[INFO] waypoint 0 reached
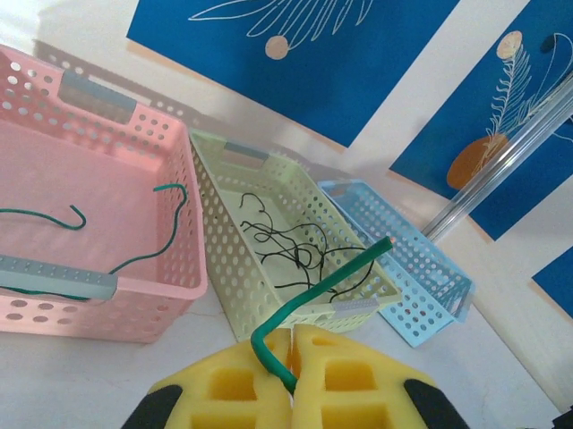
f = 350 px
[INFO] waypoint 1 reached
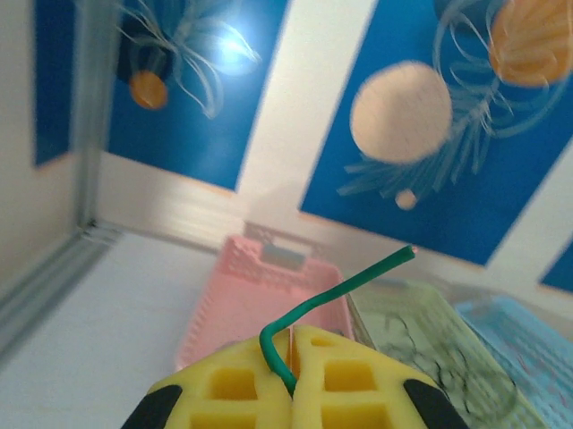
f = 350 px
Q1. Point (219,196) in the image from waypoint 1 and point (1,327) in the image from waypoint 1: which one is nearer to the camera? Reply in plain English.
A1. For point (219,196) in the image from waypoint 1 versus point (1,327) in the image from waypoint 1, closer to the camera is point (1,327) in the image from waypoint 1.

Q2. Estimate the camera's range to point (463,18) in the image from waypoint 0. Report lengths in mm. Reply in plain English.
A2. Looking through the camera, point (463,18) in the image from waypoint 0 is about 578mm away.

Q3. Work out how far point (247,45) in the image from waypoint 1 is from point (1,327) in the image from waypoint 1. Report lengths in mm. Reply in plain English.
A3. The distance from point (247,45) in the image from waypoint 1 to point (1,327) in the image from waypoint 1 is 520mm.

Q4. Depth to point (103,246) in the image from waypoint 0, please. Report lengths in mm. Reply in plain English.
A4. The estimated depth of point (103,246) in the image from waypoint 0 from the camera is 339mm.

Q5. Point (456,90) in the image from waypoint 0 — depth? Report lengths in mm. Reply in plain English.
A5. The camera depth at point (456,90) in the image from waypoint 0 is 670mm.

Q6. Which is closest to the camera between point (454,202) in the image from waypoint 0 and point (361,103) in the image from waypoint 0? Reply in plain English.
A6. For point (454,202) in the image from waypoint 0 versus point (361,103) in the image from waypoint 0, closer to the camera is point (361,103) in the image from waypoint 0.

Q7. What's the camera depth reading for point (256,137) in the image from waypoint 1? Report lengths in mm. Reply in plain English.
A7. Measured from the camera, point (256,137) in the image from waypoint 1 is 622mm away.

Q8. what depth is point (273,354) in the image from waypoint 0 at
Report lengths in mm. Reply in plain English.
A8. Along the camera's viewing axis, point (273,354) in the image from waypoint 0 is 73mm out.

